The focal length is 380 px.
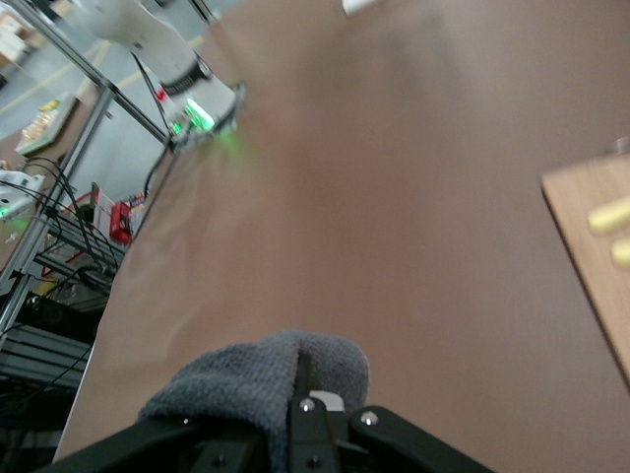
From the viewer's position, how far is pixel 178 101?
0.978 meters

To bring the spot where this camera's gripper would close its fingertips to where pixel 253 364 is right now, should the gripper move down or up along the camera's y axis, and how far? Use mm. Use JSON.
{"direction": "up", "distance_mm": 20}

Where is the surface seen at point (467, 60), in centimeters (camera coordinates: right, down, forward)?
(27.5, -32.6, 69.5)

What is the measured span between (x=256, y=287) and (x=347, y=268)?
170mm

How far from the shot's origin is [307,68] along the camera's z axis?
3.071 feet

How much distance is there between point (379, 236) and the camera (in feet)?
1.931

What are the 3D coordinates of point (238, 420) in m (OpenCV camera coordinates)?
(-0.022, 0.052, 0.107)

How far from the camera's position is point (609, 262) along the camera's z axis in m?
0.414

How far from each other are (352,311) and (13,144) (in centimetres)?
207.3

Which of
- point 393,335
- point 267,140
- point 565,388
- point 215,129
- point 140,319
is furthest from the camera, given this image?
point 215,129

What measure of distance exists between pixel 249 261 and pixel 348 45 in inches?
22.73

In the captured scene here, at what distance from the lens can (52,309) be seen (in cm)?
138.1

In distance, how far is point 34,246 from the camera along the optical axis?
1.297 meters

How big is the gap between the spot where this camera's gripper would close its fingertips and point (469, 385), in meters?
0.343

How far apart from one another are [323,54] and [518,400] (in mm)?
846

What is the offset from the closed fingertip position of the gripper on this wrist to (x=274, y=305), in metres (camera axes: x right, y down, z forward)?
(-0.059, 0.050, 0.452)

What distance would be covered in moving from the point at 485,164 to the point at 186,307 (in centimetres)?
56.8

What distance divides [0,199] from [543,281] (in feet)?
5.672

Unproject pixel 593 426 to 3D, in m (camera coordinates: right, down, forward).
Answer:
(0.267, 0.182, 0.366)

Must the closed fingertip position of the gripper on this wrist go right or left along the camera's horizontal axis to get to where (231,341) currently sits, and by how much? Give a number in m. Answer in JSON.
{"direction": "left", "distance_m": 0.129}

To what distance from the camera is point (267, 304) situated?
62.4cm

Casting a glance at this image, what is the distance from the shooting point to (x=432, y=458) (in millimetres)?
93

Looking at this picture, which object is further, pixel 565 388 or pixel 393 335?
pixel 393 335

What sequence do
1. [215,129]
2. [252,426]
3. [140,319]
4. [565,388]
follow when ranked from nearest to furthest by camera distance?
[252,426] → [565,388] → [140,319] → [215,129]

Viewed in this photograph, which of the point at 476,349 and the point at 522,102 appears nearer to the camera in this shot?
the point at 476,349

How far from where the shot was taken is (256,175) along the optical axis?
2.667ft

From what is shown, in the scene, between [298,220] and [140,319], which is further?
[140,319]
